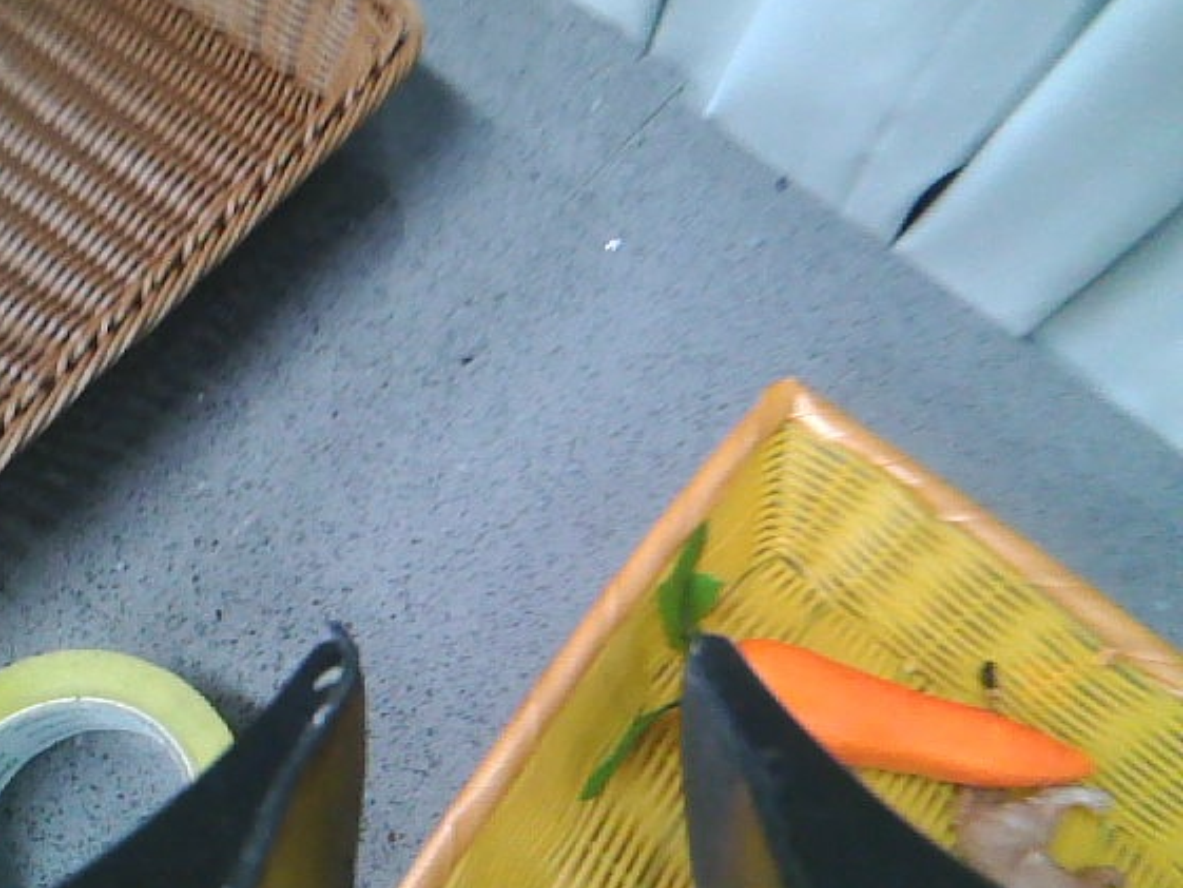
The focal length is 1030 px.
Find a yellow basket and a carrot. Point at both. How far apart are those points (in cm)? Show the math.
Yellow basket: pixel (848, 553), depth ≈ 40.6 cm
Carrot: pixel (876, 722), depth ≈ 36.4 cm
Gap in the image plane ≈ 5.4 cm
Depth gap = 40.6 - 36.4 = 4.2 cm
Total distance = √(gap in the image plane² + depth gap²) = √(5.4² + 4.2²) = 6.8 cm
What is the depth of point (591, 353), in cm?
46.4
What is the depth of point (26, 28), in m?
0.47
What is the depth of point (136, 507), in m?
0.40
